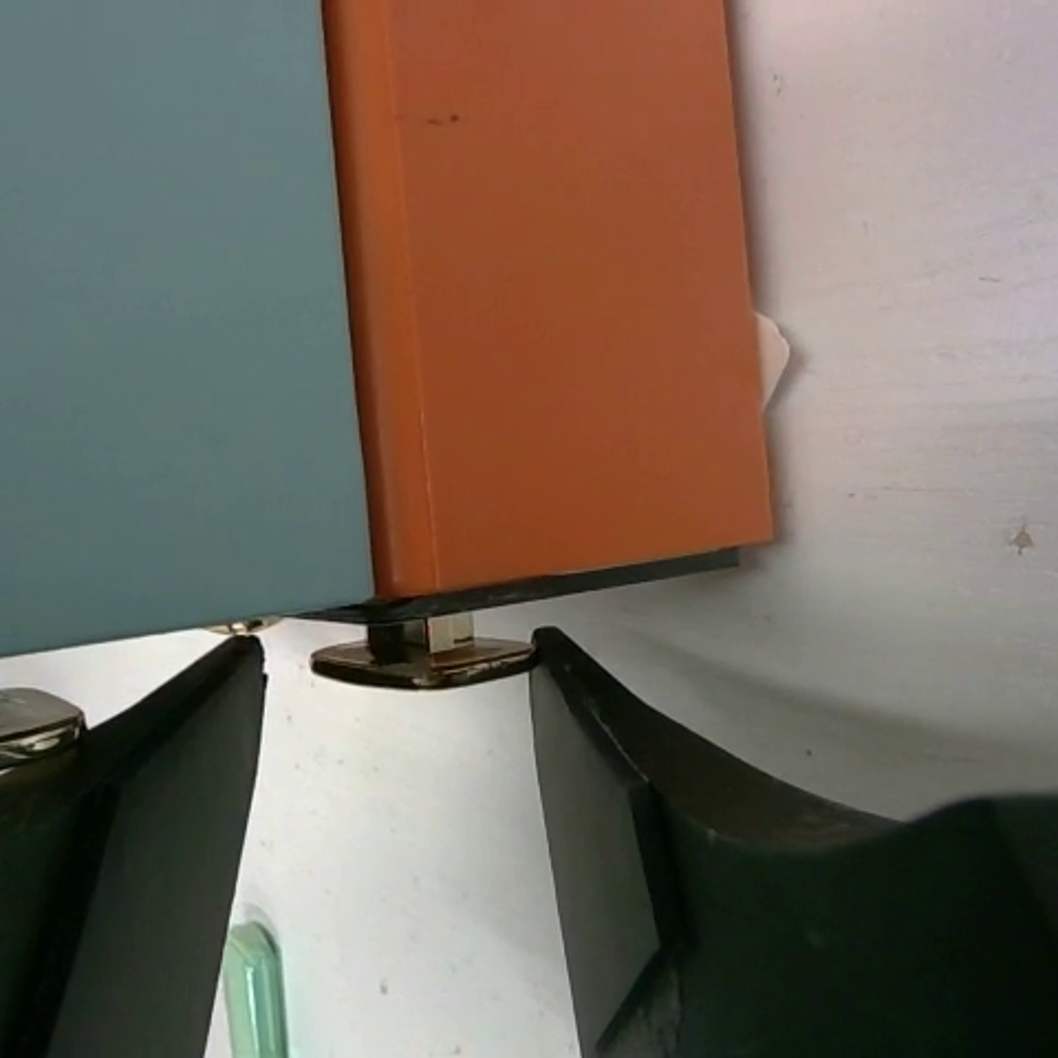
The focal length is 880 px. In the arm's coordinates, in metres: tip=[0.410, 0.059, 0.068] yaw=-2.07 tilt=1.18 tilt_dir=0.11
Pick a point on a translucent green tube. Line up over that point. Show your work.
Translucent green tube: at (254, 990)
Where the gripper would land: (568, 629)
Offset right in the image ~ -0.146 m
Offset up in the image ~ -0.135 m
Image right, in the arm's axes = (cos(yaw), sin(yaw)) = (cos(-2.07), sin(-2.07)) = (-0.479, -0.878)
Image up, in the arm's axes = (-sin(yaw), cos(yaw)) = (0.878, -0.479)
Move = offset right * image right + offset up * image up = -0.146 * (-0.479, -0.878) + (-0.135) * (0.878, -0.479) = (-0.049, 0.193) m
Target = tip + move = (0.410, 0.059) + (-0.049, 0.193) = (0.361, 0.252) m
Distance to move = sqrt((-0.049)**2 + 0.193**2) = 0.199 m
Already lined up (within 0.02 m)? 0.199 >= 0.02, so no
